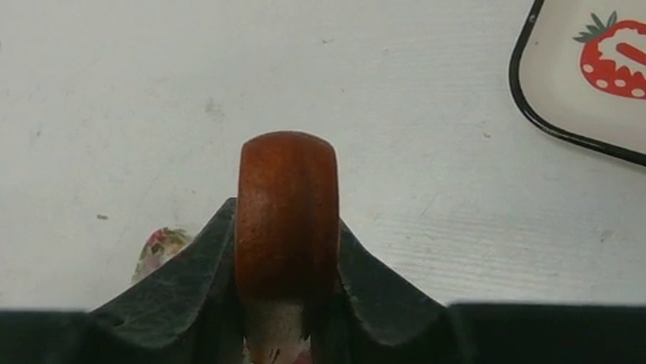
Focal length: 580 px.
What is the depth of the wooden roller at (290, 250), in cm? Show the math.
Physical span ≈ 1.6 cm
Edges: (235, 250), (337, 250)
Span in pixels = 337 − 235 = 102 px
Distance from the camera = focal length × physical span / span in pixels = 580 × 1.6 / 102 = 9.1 cm
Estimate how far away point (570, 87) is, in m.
0.340
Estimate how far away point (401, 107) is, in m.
0.387
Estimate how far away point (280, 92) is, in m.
0.433
